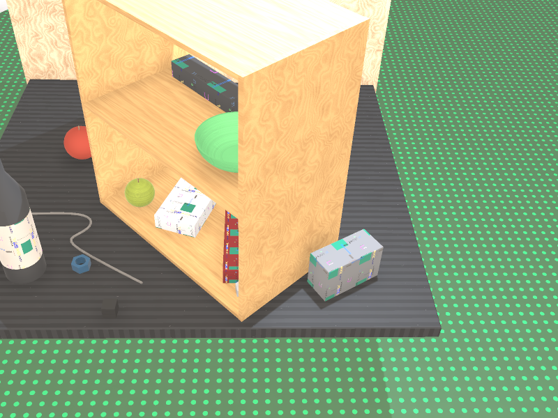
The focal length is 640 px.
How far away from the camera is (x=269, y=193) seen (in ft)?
3.356

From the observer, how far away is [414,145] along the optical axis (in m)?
2.717

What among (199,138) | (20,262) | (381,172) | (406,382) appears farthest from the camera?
(406,382)

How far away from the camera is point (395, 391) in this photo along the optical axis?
5.972 feet

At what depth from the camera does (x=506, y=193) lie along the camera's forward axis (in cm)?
250.5

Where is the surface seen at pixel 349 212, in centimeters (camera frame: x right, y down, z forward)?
(15.6, 0.8, 140.9)

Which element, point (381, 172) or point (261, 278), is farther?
point (381, 172)

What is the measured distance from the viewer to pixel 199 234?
4.351ft

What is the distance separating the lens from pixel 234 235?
127.3 centimetres

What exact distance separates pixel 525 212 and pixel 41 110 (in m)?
1.747

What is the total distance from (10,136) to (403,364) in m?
1.249

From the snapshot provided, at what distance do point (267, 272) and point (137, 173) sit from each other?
447mm

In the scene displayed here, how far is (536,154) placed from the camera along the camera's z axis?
8.886ft

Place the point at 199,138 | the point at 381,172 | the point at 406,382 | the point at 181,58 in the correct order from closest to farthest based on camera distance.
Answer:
the point at 199,138, the point at 181,58, the point at 381,172, the point at 406,382

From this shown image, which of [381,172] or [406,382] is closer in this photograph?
[381,172]

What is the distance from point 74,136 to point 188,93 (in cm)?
35.4

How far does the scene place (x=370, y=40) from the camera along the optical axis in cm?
172.9

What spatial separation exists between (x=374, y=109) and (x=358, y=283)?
2.098 feet

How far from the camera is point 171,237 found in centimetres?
131.5

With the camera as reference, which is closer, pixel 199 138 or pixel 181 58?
pixel 199 138

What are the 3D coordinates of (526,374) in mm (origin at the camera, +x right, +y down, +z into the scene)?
(726, 486, 1881)

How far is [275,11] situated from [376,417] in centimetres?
119.7

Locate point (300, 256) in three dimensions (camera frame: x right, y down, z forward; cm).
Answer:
(4.0, 9.0, 121.3)
